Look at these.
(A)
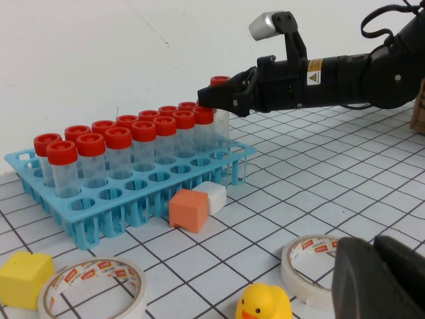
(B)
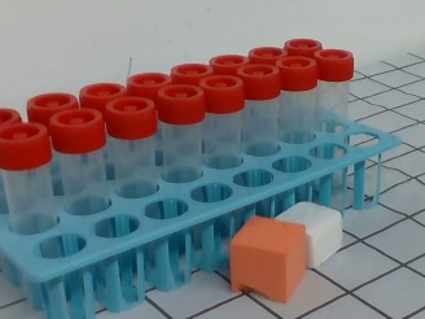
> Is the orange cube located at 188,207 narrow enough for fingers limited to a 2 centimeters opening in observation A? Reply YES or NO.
NO
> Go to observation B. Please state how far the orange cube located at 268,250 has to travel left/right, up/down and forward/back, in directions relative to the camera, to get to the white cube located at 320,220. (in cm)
right 3.1 centimeters; up 1.6 centimeters; forward 4.4 centimeters
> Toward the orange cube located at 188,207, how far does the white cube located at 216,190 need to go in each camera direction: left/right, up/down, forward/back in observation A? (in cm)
left 3.3 centimeters; down 1.6 centimeters; back 4.3 centimeters
